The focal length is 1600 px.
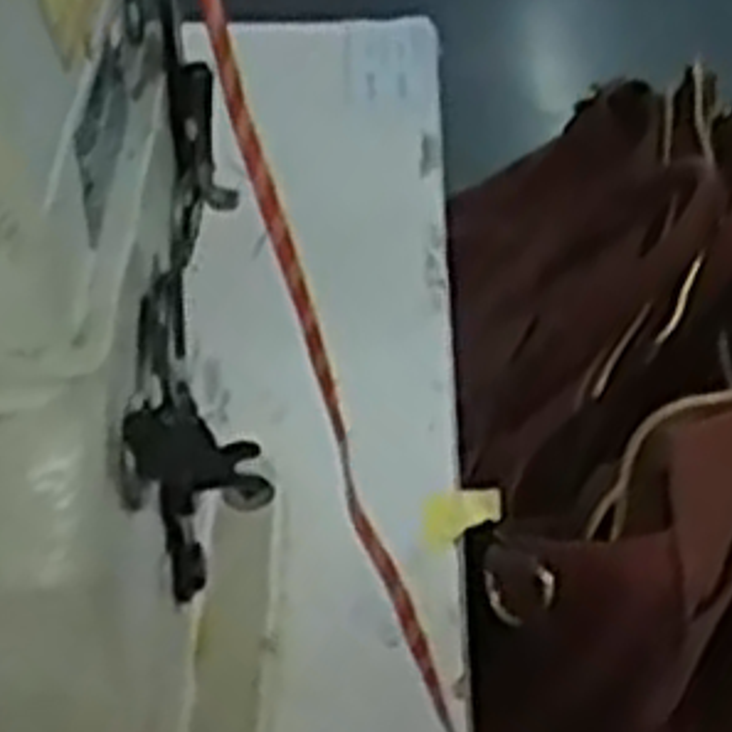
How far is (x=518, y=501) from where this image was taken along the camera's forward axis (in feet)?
1.977

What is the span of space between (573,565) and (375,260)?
0.533 ft

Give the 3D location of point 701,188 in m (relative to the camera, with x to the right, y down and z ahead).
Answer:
(0.139, -0.074, 0.655)

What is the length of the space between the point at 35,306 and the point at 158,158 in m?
0.095

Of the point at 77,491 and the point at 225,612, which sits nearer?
the point at 77,491

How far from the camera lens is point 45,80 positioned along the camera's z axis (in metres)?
0.306

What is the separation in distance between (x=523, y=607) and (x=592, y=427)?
0.273 feet

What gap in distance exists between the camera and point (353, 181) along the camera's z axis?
0.653 metres

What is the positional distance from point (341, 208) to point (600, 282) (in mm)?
122

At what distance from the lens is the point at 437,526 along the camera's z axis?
1.646 ft

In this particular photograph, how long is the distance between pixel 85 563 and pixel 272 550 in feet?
0.527

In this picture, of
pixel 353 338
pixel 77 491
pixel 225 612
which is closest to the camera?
pixel 77 491

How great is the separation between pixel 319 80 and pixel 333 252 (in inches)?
4.04

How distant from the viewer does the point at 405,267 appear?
61.4 centimetres

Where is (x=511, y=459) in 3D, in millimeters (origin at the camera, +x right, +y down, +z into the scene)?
(58, 37, 634)

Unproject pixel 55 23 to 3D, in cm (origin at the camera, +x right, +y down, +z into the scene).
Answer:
(-6.1, -6.8, 31.8)

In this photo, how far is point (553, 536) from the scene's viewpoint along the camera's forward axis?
54.1 cm

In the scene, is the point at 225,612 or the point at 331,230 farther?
the point at 331,230

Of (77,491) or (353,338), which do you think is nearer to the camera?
(77,491)

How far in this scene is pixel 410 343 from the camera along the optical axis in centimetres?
57.6

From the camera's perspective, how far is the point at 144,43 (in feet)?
1.261

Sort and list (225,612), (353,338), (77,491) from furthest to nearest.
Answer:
(353,338)
(225,612)
(77,491)

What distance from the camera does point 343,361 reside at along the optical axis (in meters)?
0.580
